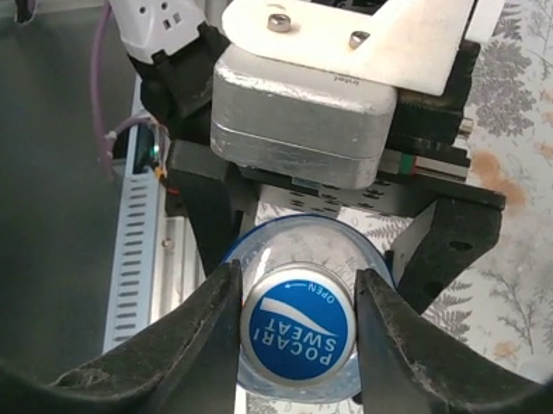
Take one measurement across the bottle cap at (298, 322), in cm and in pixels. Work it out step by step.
Real size: about 3.0 cm
Edge pixels: (298, 264), (298, 386)
Size in the image = 386 - 264 = 122 px
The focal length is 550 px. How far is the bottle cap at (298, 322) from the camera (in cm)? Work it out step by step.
Depth = focal length * real size / size in the image = 550 * 3.0 / 122 = 13.5 cm
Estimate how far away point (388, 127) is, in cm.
12.5
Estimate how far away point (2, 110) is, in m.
0.663
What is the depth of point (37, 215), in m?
0.578
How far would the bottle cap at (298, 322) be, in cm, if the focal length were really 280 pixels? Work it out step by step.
Depth = focal length * real size / size in the image = 280 * 3.0 / 122 = 6.9 cm
